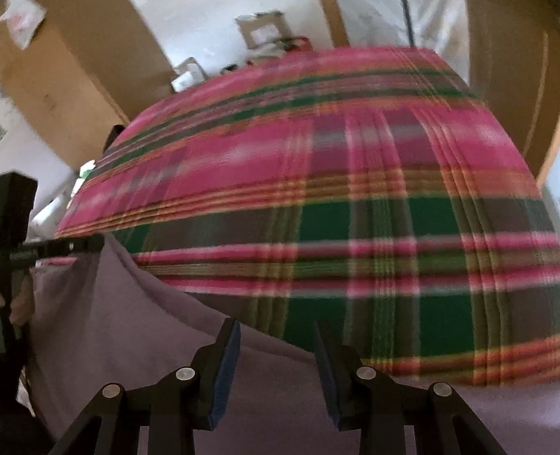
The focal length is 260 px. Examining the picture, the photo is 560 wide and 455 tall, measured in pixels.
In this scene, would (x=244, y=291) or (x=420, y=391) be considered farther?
(x=244, y=291)

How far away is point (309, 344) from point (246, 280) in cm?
6.6

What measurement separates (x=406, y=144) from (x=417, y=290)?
5.55 inches

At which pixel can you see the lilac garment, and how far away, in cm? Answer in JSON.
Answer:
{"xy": [280, 429], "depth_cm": 10.3}

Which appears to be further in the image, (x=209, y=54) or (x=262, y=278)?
(x=209, y=54)

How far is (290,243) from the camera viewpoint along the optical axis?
18.5 centimetres

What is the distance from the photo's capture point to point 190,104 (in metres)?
0.470

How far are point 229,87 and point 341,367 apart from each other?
0.507 metres

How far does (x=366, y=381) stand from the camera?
2.71 inches

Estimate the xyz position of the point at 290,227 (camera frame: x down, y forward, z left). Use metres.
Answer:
(0.000, 0.193, -0.008)

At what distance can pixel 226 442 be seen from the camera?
0.345 ft

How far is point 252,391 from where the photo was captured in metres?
0.121

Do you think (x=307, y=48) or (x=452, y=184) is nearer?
(x=452, y=184)

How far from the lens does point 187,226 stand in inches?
9.23

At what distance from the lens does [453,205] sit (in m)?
0.158

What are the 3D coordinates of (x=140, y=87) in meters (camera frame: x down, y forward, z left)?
(-0.782, 1.085, 0.741)

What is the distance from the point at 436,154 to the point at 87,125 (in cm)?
154.6

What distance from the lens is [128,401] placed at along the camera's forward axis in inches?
2.37
